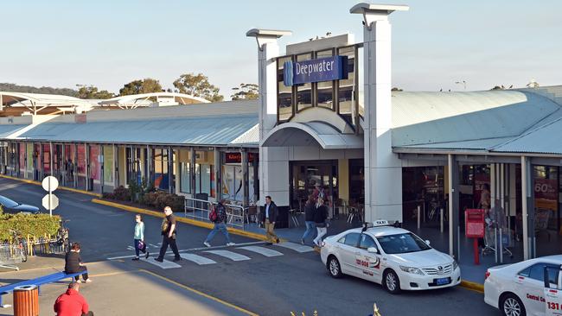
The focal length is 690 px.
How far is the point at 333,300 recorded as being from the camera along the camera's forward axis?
592 inches

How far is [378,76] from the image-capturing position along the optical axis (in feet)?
69.5

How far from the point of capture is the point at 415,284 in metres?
15.0

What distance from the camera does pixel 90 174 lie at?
45.8 meters

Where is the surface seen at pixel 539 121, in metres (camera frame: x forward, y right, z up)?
(26.64, 10.04, 1.42)

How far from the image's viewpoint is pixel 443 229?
2488 centimetres

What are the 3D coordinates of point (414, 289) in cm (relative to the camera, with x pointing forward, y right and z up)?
(1505, 293, -289)

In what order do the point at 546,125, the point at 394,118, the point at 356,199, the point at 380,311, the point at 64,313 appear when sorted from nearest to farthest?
the point at 64,313
the point at 380,311
the point at 546,125
the point at 394,118
the point at 356,199

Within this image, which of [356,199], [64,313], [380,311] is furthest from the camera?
[356,199]

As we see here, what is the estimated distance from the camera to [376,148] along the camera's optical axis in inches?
840

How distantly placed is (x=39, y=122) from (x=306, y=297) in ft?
172

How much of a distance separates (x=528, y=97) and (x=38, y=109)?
193 feet

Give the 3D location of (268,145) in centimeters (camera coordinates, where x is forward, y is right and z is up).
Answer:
(2555, -47, 47)

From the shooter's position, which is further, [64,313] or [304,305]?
[304,305]

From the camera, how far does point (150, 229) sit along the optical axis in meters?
27.6

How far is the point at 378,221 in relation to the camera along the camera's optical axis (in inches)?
713

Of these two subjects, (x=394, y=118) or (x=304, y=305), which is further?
(x=394, y=118)

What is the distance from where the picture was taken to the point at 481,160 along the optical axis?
18.0 m

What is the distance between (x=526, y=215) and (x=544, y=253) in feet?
11.9

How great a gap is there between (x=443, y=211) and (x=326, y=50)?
23.4 ft

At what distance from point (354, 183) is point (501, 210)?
10265 millimetres

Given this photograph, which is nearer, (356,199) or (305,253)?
(305,253)

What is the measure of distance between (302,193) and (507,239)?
539 inches
